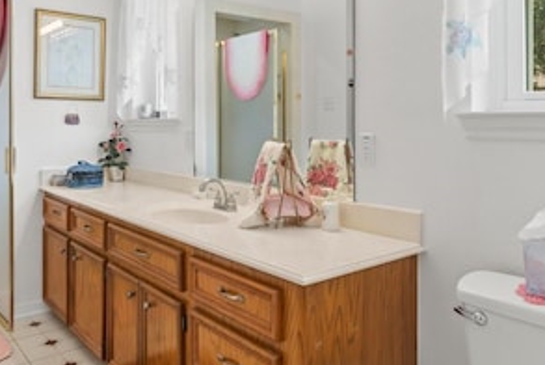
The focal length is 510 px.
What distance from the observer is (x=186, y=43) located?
2.71 m

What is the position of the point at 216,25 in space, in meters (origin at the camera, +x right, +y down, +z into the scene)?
(-0.29, -0.81, 2.51)

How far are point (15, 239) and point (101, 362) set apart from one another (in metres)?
0.96

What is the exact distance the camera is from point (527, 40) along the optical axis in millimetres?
1547

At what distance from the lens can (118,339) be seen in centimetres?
227

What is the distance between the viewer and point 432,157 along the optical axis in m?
1.68

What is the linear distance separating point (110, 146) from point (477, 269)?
237 centimetres

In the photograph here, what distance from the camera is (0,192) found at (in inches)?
116

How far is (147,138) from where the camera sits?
3.08 meters

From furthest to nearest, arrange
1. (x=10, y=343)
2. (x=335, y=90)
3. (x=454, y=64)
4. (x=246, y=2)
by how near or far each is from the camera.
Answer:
(x=10, y=343) → (x=246, y=2) → (x=335, y=90) → (x=454, y=64)

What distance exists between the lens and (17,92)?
9.50ft

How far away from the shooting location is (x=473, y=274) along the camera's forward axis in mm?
1490

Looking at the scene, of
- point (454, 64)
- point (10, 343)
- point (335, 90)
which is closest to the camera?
point (454, 64)

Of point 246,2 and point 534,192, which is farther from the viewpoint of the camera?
point 246,2

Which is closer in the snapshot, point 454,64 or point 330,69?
point 454,64

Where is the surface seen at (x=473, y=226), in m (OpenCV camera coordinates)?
(0.59, 0.12, 1.60)

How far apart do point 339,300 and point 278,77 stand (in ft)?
3.55

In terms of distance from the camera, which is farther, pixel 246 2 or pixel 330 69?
pixel 246 2

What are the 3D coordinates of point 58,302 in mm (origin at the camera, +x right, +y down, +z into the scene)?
(-1213, 662, 2870)

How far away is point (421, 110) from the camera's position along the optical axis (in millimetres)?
1689

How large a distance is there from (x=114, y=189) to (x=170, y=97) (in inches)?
25.1

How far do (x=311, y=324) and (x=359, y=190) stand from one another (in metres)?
0.62

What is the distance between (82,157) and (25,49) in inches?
30.1
